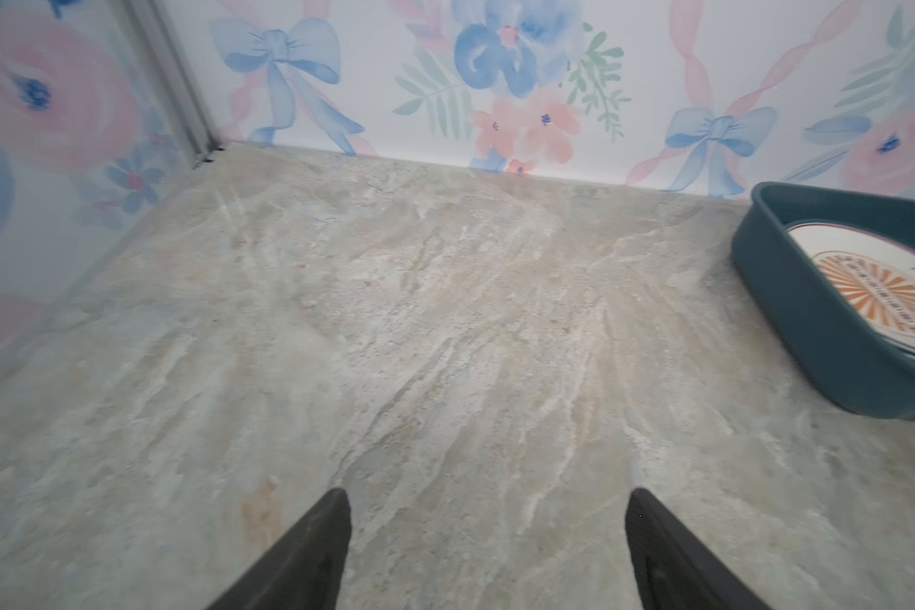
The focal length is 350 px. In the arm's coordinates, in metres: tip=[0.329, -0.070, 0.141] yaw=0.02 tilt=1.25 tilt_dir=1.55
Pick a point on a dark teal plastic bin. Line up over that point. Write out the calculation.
Dark teal plastic bin: at (876, 383)
Going straight down, the gripper lands at: (465, 584)
Gap right in the image: about 0.292 m
Gap up in the image: about 0.109 m
Image right, in the arm's axes = (cos(yaw), sin(yaw)) = (cos(0.02), sin(0.02)) = (1.000, 0.020)
Image up, in the arm's axes = (-sin(yaw), cos(yaw)) = (-0.020, 1.000)
Move = gap right * image right + gap up * image up = 0.292 * (1.000, 0.020) + 0.109 * (-0.020, 1.000) = (0.290, 0.115) m
New position = tip + move = (0.329, -0.070) + (0.290, 0.115) = (0.619, 0.045) m
Distance to move = sqrt(0.290^2 + 0.115^2) = 0.312 m
Already lined up (within 0.02 m)? 0.312 >= 0.02, so no
